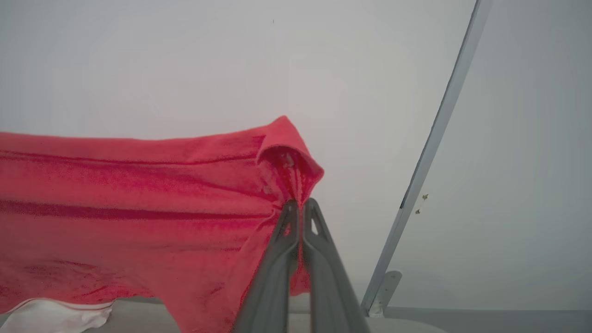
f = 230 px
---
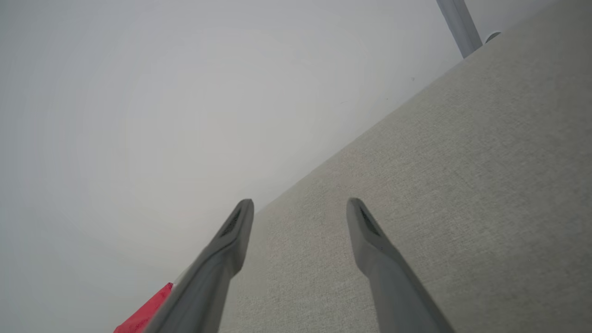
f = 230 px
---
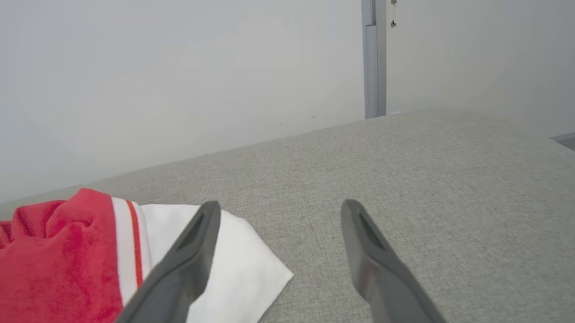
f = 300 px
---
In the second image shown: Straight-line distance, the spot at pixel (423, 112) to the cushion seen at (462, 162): 11.7 centimeters.
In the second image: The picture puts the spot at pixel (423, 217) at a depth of 20.9 centimeters.
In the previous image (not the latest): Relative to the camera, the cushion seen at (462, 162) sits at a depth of 21.6 centimeters.
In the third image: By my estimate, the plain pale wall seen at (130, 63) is 45.2 centimeters from the camera.
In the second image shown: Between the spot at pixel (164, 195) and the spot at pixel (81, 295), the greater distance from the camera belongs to the spot at pixel (81, 295).
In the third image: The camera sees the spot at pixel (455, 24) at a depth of 58.3 centimeters.
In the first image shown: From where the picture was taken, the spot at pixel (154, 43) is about 27.3 centimeters away.
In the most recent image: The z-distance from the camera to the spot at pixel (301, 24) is 48.1 centimeters.
